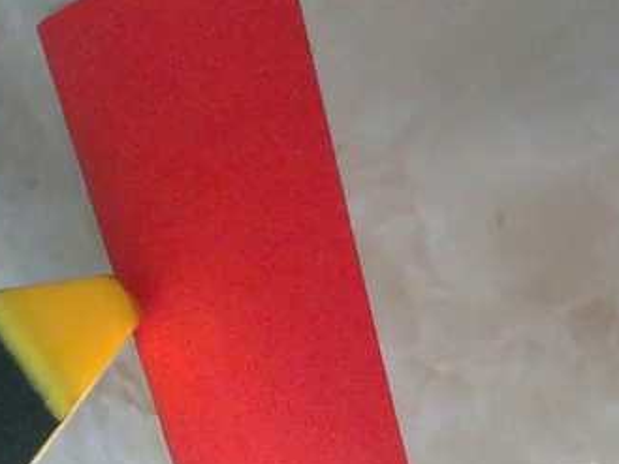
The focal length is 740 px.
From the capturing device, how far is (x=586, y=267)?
12.0 centimetres

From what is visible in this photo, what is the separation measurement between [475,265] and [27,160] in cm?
17.3

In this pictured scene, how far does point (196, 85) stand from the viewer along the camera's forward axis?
0.18 m

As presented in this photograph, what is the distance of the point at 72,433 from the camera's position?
29.5 cm

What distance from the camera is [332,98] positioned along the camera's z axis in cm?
15.1

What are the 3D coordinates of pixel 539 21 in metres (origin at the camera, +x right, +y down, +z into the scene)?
(0.036, -0.033, 0.116)

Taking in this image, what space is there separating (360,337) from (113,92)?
0.10m

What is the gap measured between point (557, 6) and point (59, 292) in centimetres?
13.3

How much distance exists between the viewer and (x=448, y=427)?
151 millimetres

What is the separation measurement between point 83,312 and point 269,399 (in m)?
0.05

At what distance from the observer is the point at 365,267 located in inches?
6.14

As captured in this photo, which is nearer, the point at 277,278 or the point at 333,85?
the point at 333,85

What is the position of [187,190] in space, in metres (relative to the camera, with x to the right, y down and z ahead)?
(-0.031, -0.010, 0.194)

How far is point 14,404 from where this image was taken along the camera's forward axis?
16.9 cm

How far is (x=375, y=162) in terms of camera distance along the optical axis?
14.7 centimetres

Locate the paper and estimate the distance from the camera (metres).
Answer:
(254, 333), 0.190 metres

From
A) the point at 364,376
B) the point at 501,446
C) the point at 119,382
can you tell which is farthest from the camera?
the point at 119,382

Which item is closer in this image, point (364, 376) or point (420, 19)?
point (420, 19)
